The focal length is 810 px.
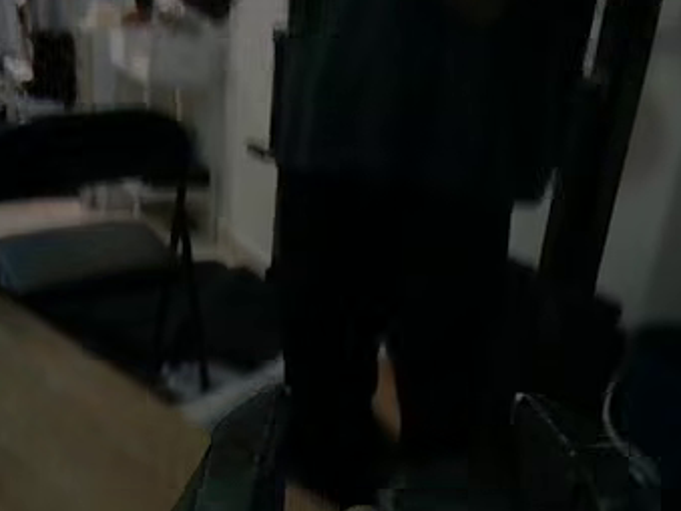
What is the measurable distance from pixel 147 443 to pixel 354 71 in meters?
0.537

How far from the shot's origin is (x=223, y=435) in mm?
97

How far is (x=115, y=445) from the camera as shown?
46.9cm

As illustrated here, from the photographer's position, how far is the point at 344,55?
0.897 metres

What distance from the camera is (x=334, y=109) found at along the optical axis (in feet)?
2.984

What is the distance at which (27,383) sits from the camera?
537 millimetres

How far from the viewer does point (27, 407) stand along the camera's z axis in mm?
506

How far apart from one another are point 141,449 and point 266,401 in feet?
1.276

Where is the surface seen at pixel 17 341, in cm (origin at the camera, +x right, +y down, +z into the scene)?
(-24.5, 6.5, 60.2)

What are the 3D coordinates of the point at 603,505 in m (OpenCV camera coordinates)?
(0.027, 0.026, 0.081)

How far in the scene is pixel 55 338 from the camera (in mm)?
613

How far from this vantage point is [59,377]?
0.551 meters

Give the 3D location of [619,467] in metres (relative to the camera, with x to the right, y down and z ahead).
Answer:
(0.031, 0.023, 0.087)

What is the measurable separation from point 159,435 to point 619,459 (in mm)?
431

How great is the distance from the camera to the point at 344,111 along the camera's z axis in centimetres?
90.4
